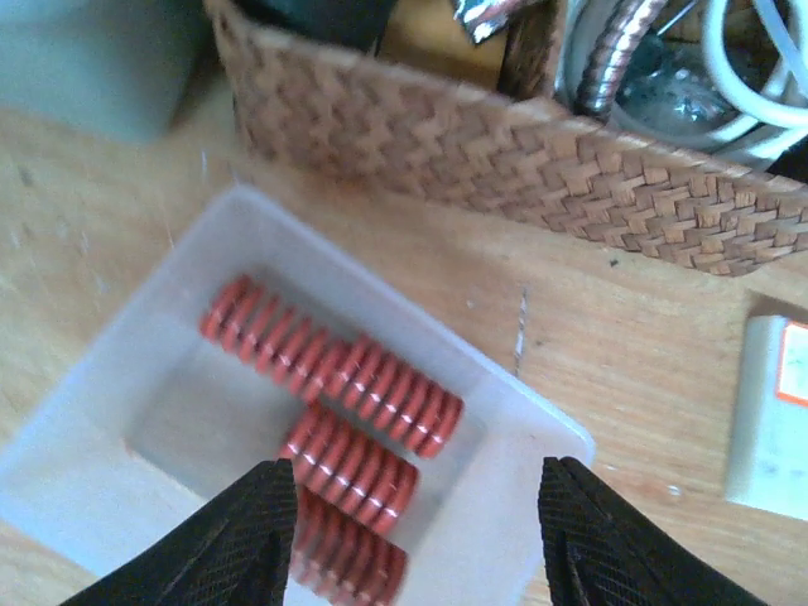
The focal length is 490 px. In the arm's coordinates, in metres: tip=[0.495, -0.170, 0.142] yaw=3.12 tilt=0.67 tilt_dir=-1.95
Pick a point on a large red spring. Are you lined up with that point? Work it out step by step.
Large red spring: pixel (337, 461)
Going straight down, the gripper lands at: (352, 440)
Offset right in the picture ≈ -0.005 m
Offset up in the picture ≈ -0.008 m
Picture right, in the arm's axes = (cos(yaw), sin(yaw)) = (cos(3.12), sin(3.12)) = (-1.000, 0.022)
Picture up, in the arm's axes = (-sin(yaw), cos(yaw)) = (-0.022, -1.000)
Move = offset right · picture right + offset up · picture up = -0.005 · (-1.000, 0.022) + (-0.008) · (-0.022, -1.000) = (0.005, 0.008) m
New position = tip + move = (0.495, -0.170) + (0.005, 0.008) = (0.500, -0.162) m
Distance to move = √(0.005² + 0.008²) = 0.009 m
Lined up (within 0.02 m)? 0.009 < 0.02, so yes
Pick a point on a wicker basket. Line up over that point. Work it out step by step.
Wicker basket: pixel (326, 107)
Going straight down, the gripper lands at: (352, 440)
Offset right in the picture ≈ -0.015 m
Offset up in the picture ≈ 0.114 m
Picture right, in the arm's axes = (cos(yaw), sin(yaw)) = (cos(3.12), sin(3.12)) = (-1.000, 0.022)
Picture up, in the arm's axes = (-sin(yaw), cos(yaw)) = (-0.022, -1.000)
Move = offset right · picture right + offset up · picture up = -0.015 · (-1.000, 0.022) + 0.114 · (-0.022, -1.000) = (0.012, -0.114) m
New position = tip + move = (0.495, -0.170) + (0.012, -0.114) = (0.507, -0.284) m
Distance to move = √(0.012² + (-0.114)²) = 0.115 m
Lined up to begin with (within 0.02 m)? 0.115 ≥ 0.02, so no
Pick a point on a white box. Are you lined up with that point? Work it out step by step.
White box: pixel (158, 419)
Going straight down, the gripper lands at: (352, 440)
Offset right in the picture ≈ -0.075 m
Offset up in the picture ≈ 0.006 m
Picture right, in the arm's axes = (cos(yaw), sin(yaw)) = (cos(3.12), sin(3.12)) = (-1.000, 0.022)
Picture up, in the arm's axes = (-sin(yaw), cos(yaw)) = (-0.022, -1.000)
Move = offset right · picture right + offset up · picture up = -0.075 · (-1.000, 0.022) + 0.006 · (-0.022, -1.000) = (0.075, -0.008) m
New position = tip + move = (0.495, -0.170) + (0.075, -0.008) = (0.570, -0.178) m
Distance to move = √(0.075² + (-0.008)²) = 0.075 m
Lined up (within 0.02 m)? 0.075 ≥ 0.02, so no
